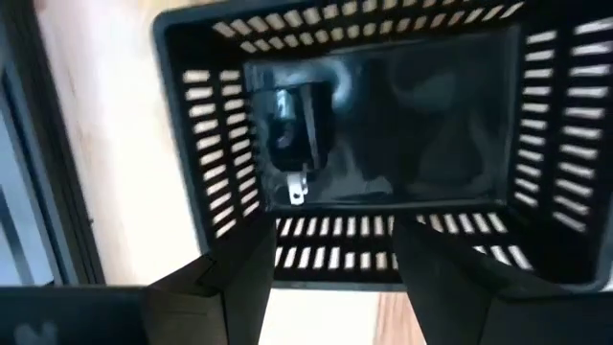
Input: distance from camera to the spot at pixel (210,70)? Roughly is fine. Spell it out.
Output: one hundred thirty-one millimetres
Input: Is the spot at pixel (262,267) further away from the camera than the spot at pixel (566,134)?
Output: nope
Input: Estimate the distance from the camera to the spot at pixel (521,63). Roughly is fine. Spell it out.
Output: one hundred thirty-four millimetres
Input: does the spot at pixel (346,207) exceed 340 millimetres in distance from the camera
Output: nope
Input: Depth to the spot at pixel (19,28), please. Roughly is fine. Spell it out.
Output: one hundred sixty-six millimetres
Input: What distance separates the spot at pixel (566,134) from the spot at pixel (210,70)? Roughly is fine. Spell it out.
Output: one hundred forty-two millimetres
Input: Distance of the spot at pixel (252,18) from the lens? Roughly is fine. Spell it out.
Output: one hundred nine millimetres
